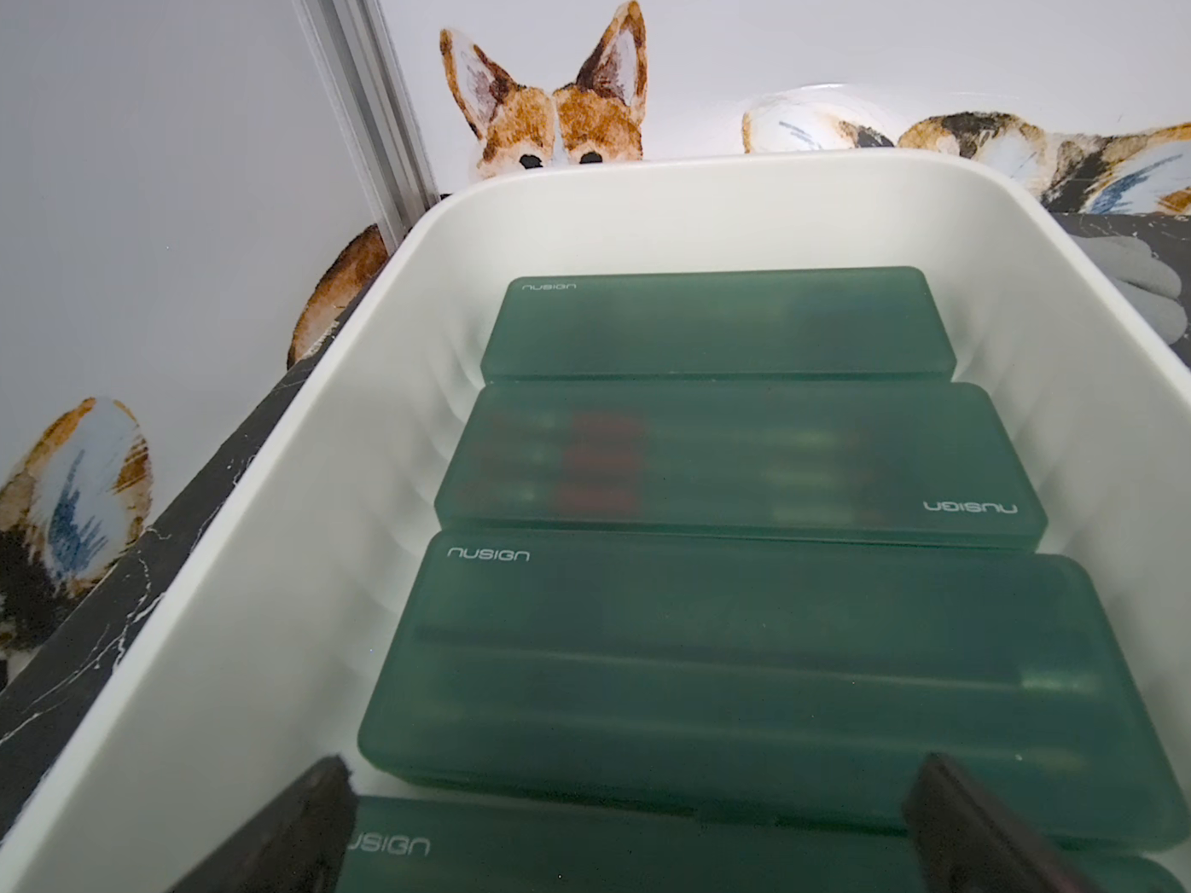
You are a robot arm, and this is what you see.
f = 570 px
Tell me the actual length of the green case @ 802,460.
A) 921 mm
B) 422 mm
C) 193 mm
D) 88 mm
C)
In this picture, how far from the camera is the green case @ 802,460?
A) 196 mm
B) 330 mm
A)
